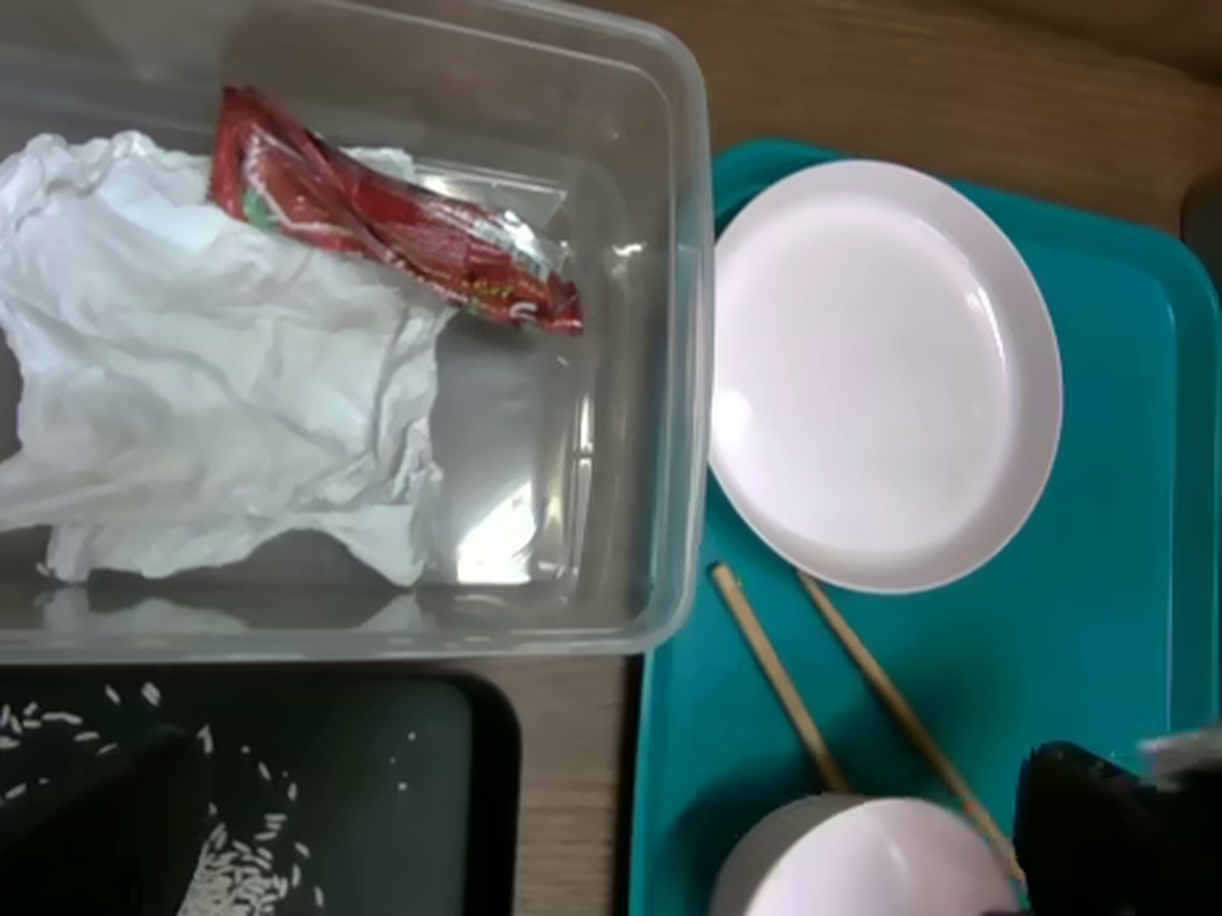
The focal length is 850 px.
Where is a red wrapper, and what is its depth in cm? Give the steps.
Position in the image: (289, 184)
Opposite edges: (217, 140), (582, 319)
Size in pixels = sqrt((582 - 217)**2 + (319 - 140)**2) = 407 px
True size ~ 13.2 cm
Depth = focal length * true size / size in pixels = 850 * 13.2 / 407 = 27.6 cm
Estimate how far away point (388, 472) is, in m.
0.288
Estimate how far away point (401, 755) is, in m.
0.313
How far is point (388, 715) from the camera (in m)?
0.312
